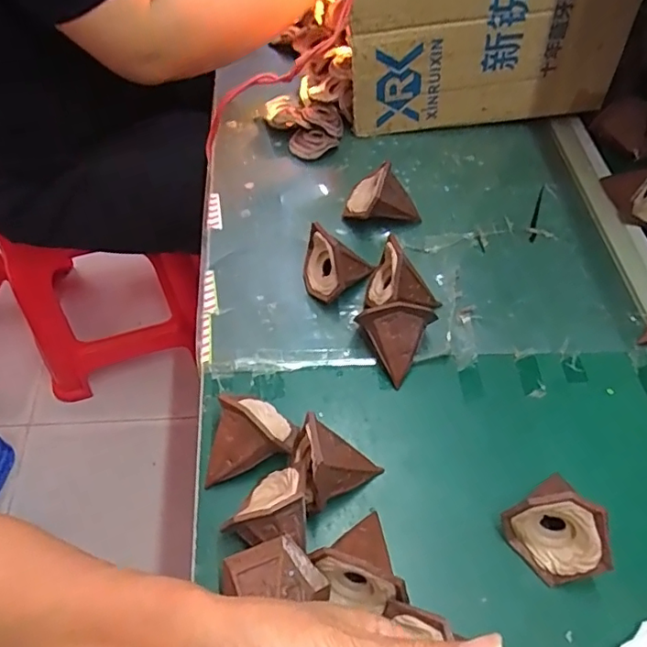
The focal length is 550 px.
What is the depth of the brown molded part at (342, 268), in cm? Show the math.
Edge pixels: (311, 224), (372, 272)
True size: about 6.8 cm
Size in pixels = sqrt((372 - 311)^2 + (272 - 224)^2) = 78 px
Distance = focal length * true size / size in pixels = 550 * 6.8 / 78 = 47.9 cm
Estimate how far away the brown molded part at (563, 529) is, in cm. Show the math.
Edge pixels: (543, 481), (611, 569)
True size: about 7.5 cm
Size in pixels = sqrt((611 - 543)^2 + (569 - 481)^2) = 111 px
Distance = focal length * true size / size in pixels = 550 * 7.5 / 111 = 37.2 cm
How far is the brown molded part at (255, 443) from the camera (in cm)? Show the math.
Edge pixels: (224, 394), (224, 481)
True size: about 6.4 cm
Size in pixels = 481 - 394 = 87 px
Distance = focal length * true size / size in pixels = 550 * 6.4 / 87 = 40.5 cm
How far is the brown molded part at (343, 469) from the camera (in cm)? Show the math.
Edge pixels: (307, 413), (381, 473)
True size: about 6.7 cm
Size in pixels = sqrt((381 - 307)^2 + (473 - 413)^2) = 95 px
Distance = focal length * true size / size in pixels = 550 * 6.7 / 95 = 38.8 cm
